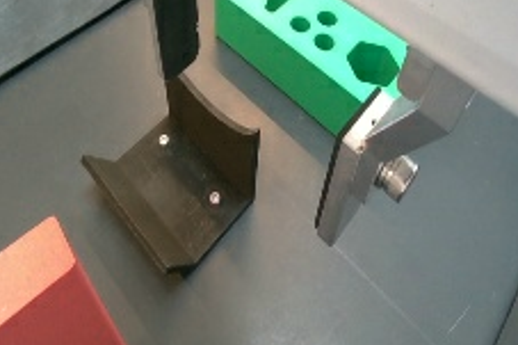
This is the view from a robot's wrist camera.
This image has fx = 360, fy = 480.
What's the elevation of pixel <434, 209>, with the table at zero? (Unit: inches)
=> Its height is 0 inches.
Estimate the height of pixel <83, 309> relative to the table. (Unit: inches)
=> Its height is 5 inches.
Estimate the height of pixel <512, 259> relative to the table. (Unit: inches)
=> Its height is 0 inches.
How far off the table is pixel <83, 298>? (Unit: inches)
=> It's 5 inches up.
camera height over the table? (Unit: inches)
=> It's 11 inches up.
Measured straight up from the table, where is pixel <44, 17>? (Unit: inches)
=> Its height is 1 inch.
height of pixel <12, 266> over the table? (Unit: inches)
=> Its height is 6 inches.
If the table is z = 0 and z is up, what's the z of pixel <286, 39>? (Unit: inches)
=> It's 2 inches up.
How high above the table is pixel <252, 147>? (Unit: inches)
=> It's 2 inches up.
